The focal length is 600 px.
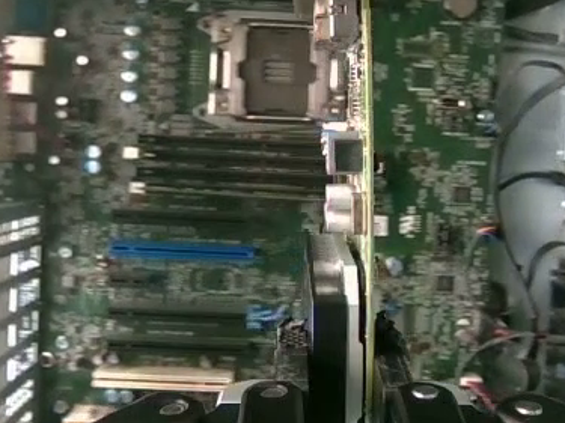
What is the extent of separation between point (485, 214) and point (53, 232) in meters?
0.28

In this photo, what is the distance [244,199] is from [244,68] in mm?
83

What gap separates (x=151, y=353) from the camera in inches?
15.39

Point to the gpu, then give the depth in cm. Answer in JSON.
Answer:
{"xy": [347, 164], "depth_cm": 15.0}

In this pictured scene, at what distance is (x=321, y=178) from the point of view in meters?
0.38

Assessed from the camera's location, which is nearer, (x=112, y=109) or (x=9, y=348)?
(x=9, y=348)

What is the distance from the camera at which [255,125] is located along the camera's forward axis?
1.225 feet

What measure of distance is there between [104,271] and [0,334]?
71 mm

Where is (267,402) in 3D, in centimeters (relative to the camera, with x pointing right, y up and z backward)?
(-0.2, -3.3, -10.5)

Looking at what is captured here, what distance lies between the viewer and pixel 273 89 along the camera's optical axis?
37.2 centimetres

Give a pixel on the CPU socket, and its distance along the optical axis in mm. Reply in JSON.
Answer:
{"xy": [261, 73], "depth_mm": 371}

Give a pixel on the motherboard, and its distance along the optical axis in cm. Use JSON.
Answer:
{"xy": [434, 134], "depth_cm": 37.6}

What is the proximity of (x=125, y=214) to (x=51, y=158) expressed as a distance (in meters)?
0.06

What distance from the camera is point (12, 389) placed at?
358 millimetres

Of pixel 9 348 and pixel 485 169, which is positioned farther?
pixel 485 169

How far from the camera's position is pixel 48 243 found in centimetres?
38.8

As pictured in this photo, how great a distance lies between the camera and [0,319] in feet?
1.11

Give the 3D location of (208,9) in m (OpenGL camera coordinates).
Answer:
(-0.047, 0.128, -0.370)

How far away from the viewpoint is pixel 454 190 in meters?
0.38
